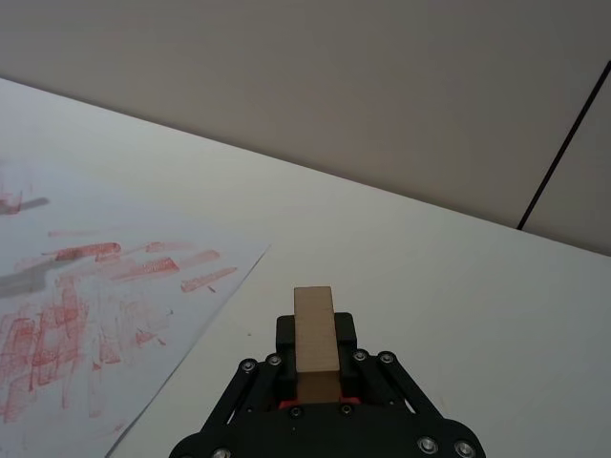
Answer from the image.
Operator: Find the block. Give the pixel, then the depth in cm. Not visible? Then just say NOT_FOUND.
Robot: x=317, y=335, 15.4 centimetres
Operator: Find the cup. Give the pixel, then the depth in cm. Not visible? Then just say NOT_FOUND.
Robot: NOT_FOUND
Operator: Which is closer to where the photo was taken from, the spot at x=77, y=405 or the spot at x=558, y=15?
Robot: the spot at x=77, y=405
